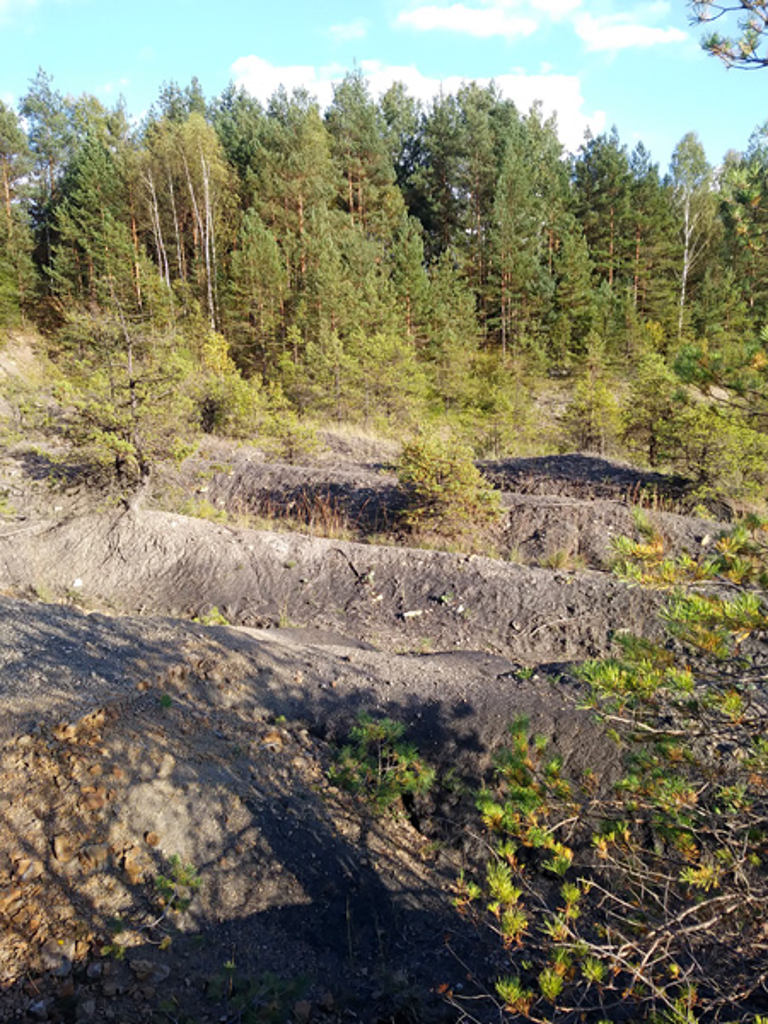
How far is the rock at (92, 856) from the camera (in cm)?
286.7
